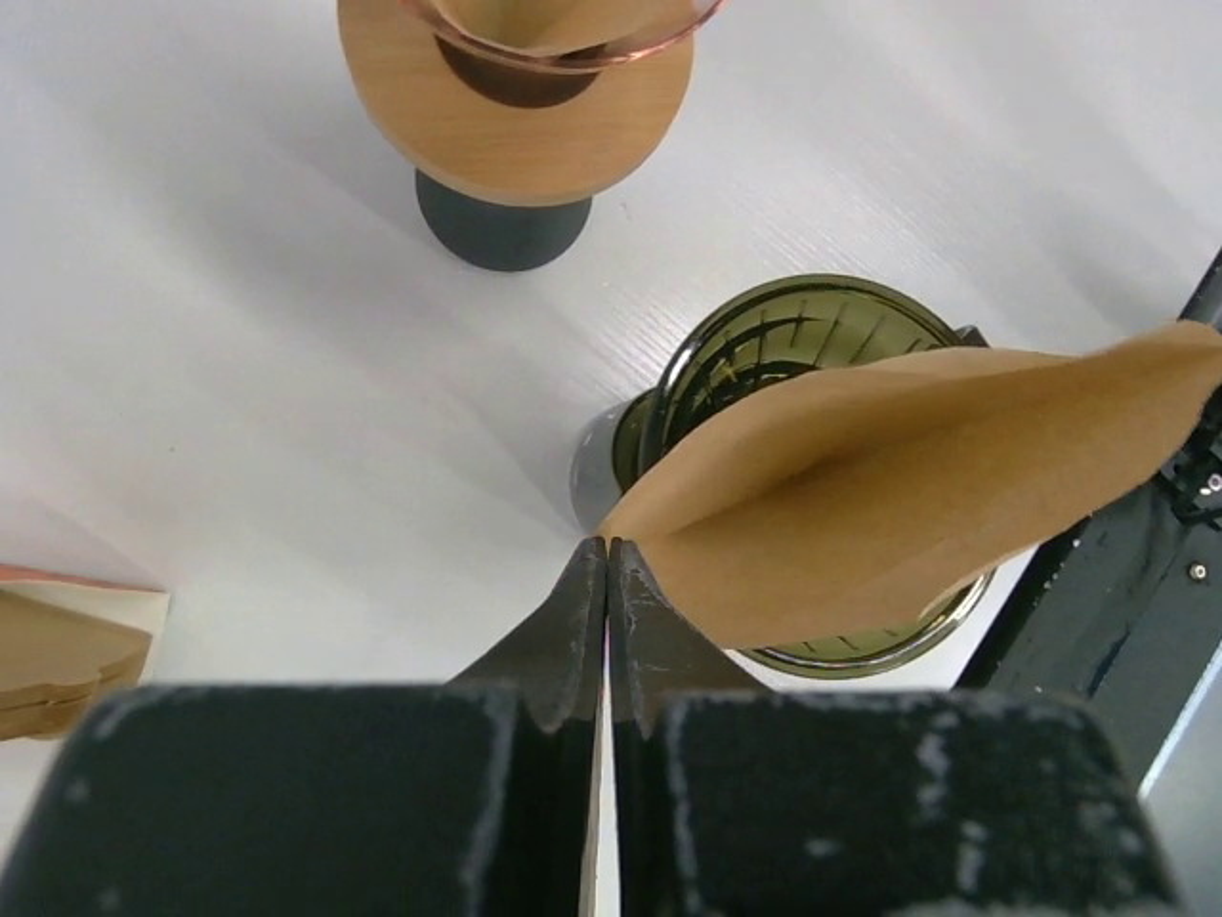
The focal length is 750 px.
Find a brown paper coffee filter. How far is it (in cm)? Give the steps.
Pixel: (842, 495)
Edge pixels: (897, 357), (939, 596)
Apparent size = √((939 − 897)² + (596 − 357)²) = 243 px
Physical size ≈ 5.0 cm
Depth = focal length × physical size / apparent size = 750 × 5.0 / 243 = 15.4 cm
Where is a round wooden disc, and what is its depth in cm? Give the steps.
Pixel: (503, 153)
Edge pixels: (358, 90), (664, 130)
Apparent size = √((664 − 358)² + (130 − 90)²) = 309 px
Physical size ≈ 10.4 cm
Depth = focal length × physical size / apparent size = 750 × 10.4 / 309 = 25.2 cm
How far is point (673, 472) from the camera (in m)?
0.158
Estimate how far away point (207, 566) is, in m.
0.355
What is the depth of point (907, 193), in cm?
43.4
